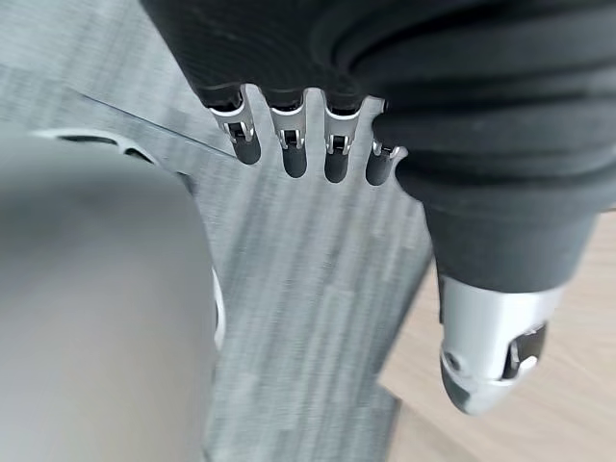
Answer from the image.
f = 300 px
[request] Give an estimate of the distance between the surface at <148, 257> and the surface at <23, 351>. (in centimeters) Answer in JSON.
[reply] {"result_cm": 6}
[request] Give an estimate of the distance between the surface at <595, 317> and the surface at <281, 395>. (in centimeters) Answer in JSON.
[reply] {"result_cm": 55}
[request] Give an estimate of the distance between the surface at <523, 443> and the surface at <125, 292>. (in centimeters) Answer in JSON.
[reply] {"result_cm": 62}
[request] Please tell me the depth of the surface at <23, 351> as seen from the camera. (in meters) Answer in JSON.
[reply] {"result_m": 0.10}
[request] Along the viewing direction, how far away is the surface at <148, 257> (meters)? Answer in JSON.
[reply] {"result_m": 0.16}
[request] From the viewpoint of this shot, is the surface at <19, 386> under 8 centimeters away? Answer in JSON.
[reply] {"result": false}
